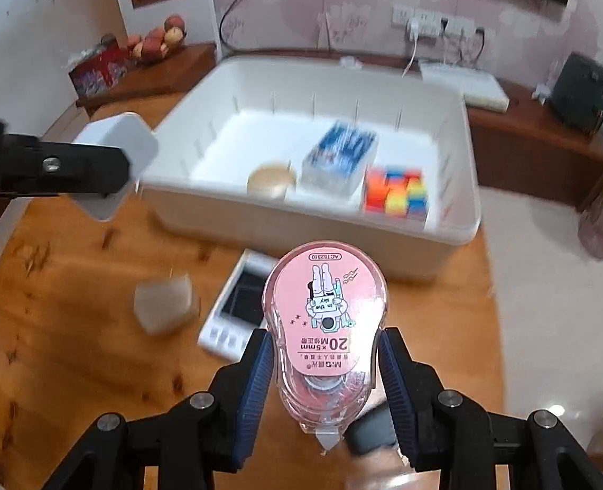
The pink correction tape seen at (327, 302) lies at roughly 0.11 m from the camera.
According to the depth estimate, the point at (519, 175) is 1.06 m from the camera.
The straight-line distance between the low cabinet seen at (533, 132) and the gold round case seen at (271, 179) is 1.04 m.
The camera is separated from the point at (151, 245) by 0.32 m.
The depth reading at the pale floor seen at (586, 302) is 0.85 m.
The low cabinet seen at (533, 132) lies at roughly 0.87 m from the camera.
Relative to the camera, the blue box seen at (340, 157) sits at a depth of 0.33 m.
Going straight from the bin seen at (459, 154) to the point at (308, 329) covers 0.26 m.
